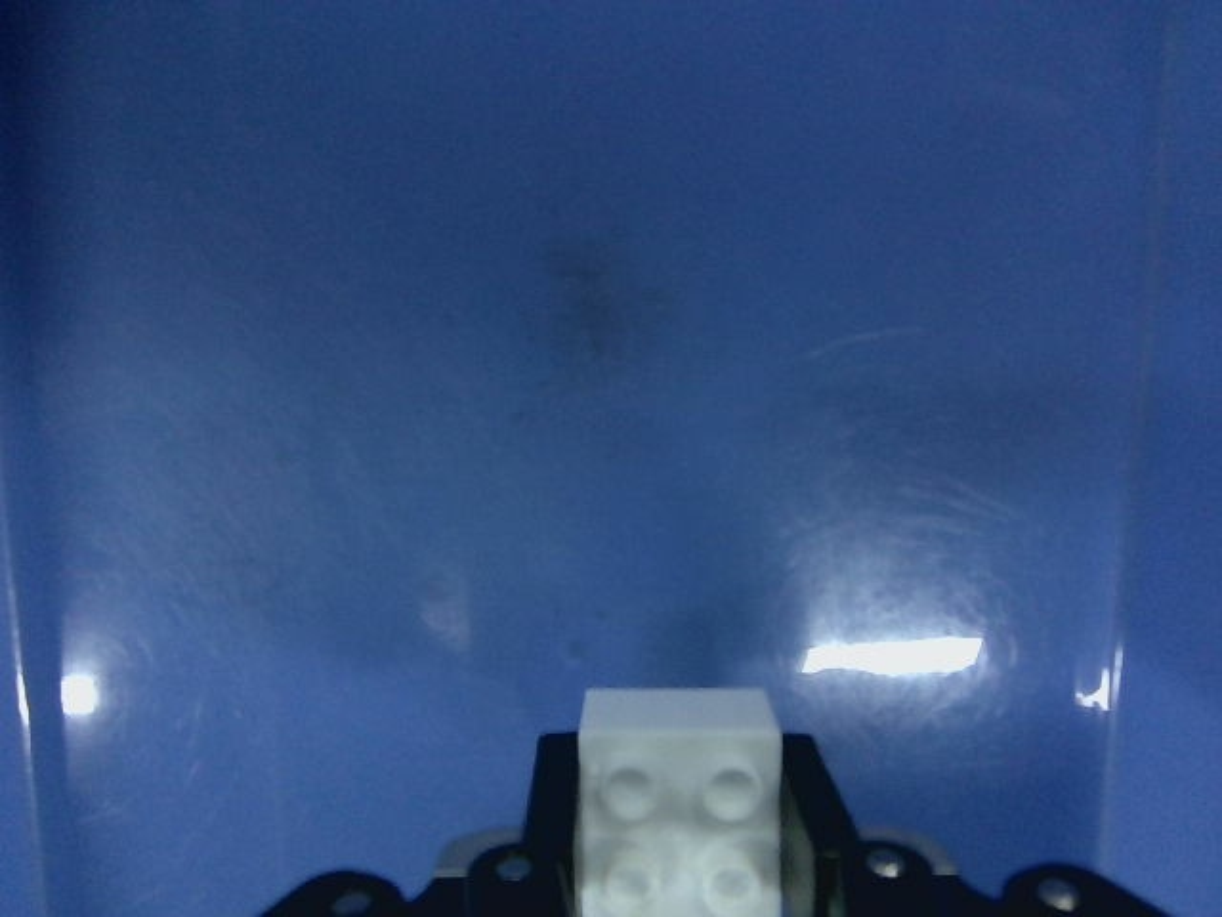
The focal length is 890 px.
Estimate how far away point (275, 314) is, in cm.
16.5
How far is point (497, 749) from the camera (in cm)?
17.8
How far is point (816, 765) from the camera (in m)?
0.14
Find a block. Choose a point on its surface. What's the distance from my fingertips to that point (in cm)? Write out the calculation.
Where the fingertips would meet: pixel (684, 779), depth ≈ 16.0 cm
Block: pixel (680, 765), depth ≈ 13.7 cm
Ahead = object depth - fingertip depth = 13.7 - 16.0 = -2.3 cm
Right of the fingertips ≈ -0.2 cm
Down from the fingertips ≈ -1.0 cm
Straight-line distance = √(ahead² + right² + down²) = √((-2.3)² + (-0.2)² + (-1.0)²) = 2.5 cm
